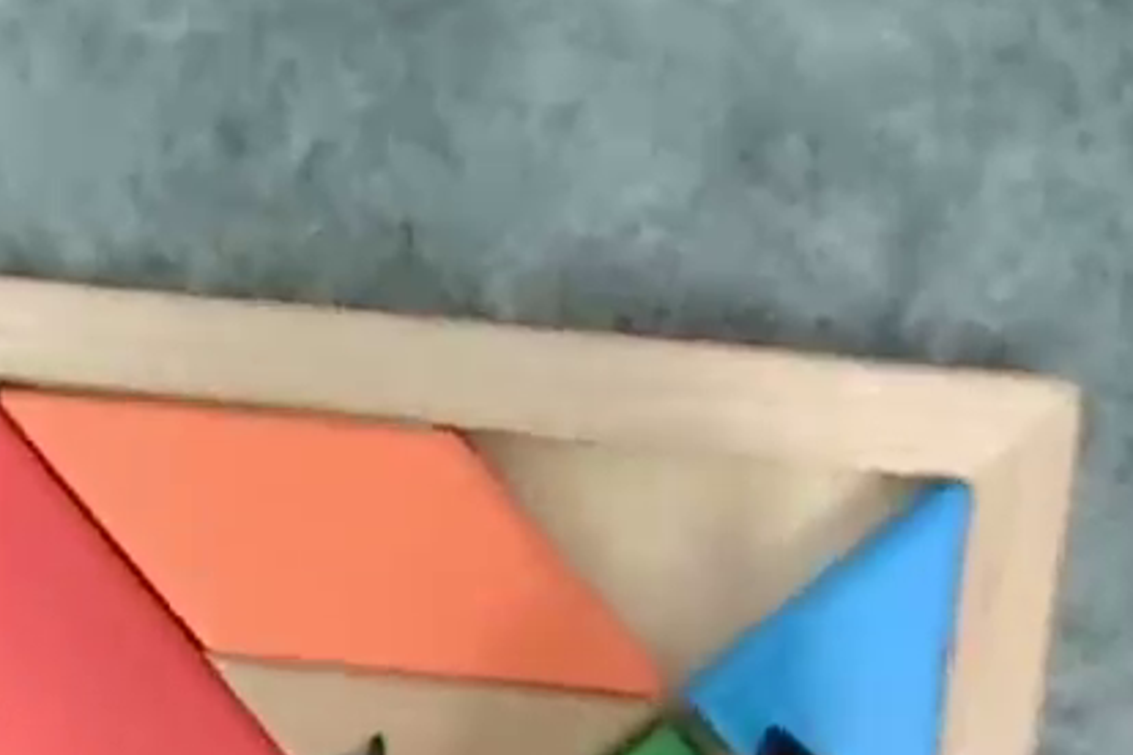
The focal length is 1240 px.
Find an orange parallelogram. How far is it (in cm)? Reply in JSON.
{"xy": [329, 532], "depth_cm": 14.0}
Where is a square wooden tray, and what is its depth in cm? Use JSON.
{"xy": [466, 351], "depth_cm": 13.7}
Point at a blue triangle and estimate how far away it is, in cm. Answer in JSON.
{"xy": [849, 641], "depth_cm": 13.7}
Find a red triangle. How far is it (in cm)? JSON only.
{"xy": [80, 709], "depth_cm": 14.7}
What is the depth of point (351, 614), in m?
0.142
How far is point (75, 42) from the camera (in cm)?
13.5
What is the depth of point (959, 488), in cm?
13.5
